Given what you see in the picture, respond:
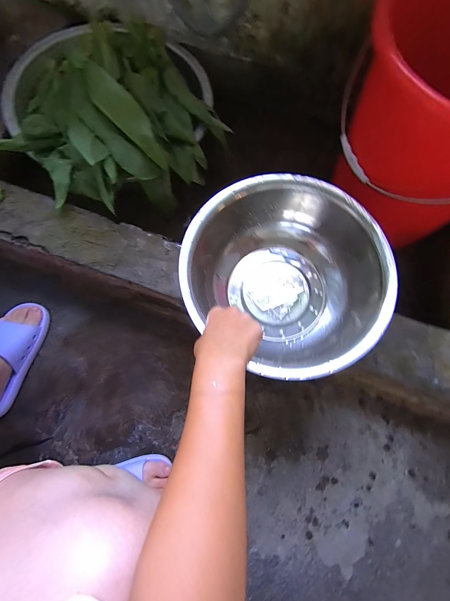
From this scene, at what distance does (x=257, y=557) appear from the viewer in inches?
16.90

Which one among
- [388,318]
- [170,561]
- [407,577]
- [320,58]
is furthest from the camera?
[320,58]

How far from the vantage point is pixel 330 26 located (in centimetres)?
56.0

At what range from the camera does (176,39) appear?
666mm

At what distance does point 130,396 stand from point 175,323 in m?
0.181

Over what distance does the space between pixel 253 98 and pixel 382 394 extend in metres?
0.787

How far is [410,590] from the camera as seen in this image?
40.6cm

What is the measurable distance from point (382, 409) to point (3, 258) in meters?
0.923

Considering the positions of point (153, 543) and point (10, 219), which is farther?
point (10, 219)

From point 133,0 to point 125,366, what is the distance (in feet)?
2.718

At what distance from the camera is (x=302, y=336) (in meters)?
0.438

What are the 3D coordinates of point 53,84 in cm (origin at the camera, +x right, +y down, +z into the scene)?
(-38.0, -47.2, 64.0)

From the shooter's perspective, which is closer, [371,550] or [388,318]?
[388,318]

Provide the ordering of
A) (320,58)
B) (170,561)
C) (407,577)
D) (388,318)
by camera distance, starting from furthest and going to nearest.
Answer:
(320,58), (407,577), (388,318), (170,561)

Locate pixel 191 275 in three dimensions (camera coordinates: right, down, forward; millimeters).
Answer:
(-48, -31, 384)

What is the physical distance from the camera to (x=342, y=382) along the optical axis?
1.713 ft

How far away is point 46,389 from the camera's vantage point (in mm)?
546

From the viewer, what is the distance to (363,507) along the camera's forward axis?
1.473ft

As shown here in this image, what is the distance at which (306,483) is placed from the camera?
468 millimetres

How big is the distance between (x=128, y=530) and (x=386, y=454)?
1.771 ft

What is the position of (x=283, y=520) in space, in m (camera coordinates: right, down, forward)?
(0.116, 0.437, 0.446)

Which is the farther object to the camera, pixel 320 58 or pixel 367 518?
pixel 320 58

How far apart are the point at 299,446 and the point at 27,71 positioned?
1.012 metres
